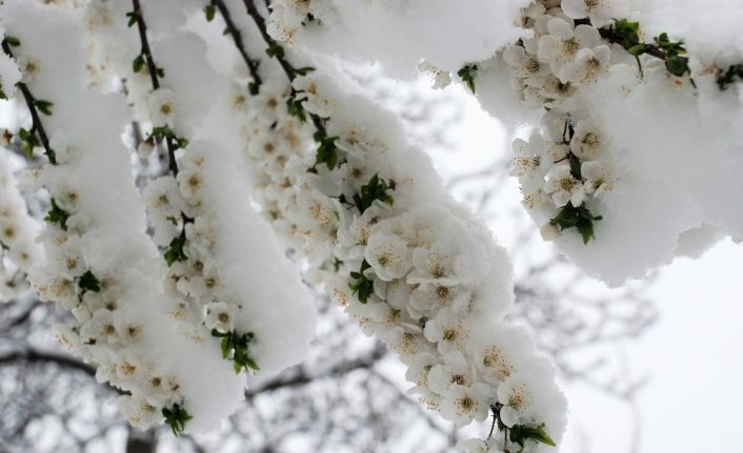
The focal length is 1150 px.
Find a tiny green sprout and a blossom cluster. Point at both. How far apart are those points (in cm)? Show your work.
Tiny green sprout: pixel (577, 220), depth: about 52.7 cm
Blossom cluster: pixel (398, 254), depth: about 56.4 cm
Offset in the image plane: about 8.3 cm
Depth offset = 56.4 - 52.7 = 3.7 cm
Straight-line distance = sqrt(offset in the image plane^2 + depth offset^2) = sqrt(8.3^2 + 3.7^2) = 9.1 cm
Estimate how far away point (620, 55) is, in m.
0.51
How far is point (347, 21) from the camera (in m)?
0.55
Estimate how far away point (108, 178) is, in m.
0.69
